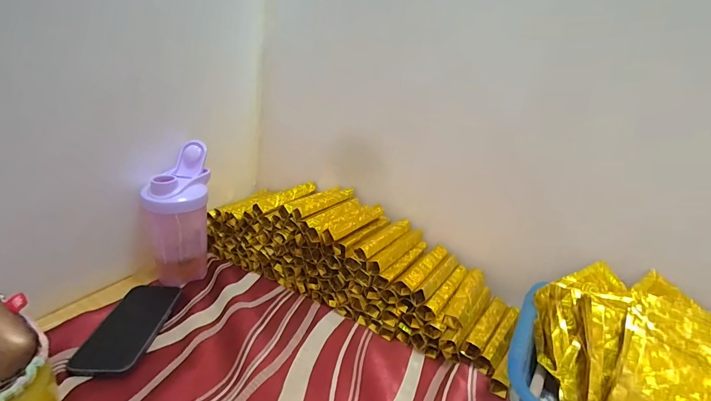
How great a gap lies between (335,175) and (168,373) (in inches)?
15.38

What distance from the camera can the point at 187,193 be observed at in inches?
19.58

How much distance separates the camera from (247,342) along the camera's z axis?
0.435m

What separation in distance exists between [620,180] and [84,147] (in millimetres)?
701

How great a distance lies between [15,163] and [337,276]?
1.184 ft

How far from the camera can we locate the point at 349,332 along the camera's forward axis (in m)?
0.476

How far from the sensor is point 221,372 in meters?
0.397

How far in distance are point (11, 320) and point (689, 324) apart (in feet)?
2.239

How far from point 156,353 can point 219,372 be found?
8.7 cm

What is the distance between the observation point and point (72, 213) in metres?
0.409

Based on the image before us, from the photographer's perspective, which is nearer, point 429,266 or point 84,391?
point 84,391

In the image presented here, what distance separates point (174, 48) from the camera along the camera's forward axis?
18.48 inches

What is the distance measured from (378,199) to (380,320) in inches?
9.37

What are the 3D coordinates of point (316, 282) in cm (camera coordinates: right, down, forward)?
(-5.9, 12.5, 52.2)

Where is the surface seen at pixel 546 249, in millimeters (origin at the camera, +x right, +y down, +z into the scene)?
(312, 81, 562)

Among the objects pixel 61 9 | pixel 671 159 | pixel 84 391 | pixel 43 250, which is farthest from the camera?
pixel 671 159

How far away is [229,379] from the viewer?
15.33 inches

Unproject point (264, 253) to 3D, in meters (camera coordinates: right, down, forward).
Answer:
(-0.149, 0.086, 0.559)

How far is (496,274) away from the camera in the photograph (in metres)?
0.592

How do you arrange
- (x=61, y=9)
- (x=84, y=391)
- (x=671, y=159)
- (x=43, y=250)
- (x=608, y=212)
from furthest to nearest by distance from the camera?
(x=608, y=212) → (x=671, y=159) → (x=43, y=250) → (x=84, y=391) → (x=61, y=9)

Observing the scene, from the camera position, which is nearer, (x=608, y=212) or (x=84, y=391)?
(x=84, y=391)

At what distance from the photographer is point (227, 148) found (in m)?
0.638
